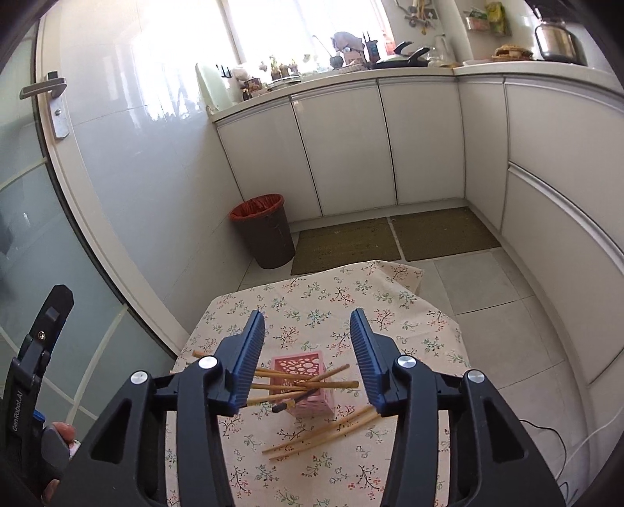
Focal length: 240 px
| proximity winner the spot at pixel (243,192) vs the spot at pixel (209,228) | The spot at pixel (209,228). |
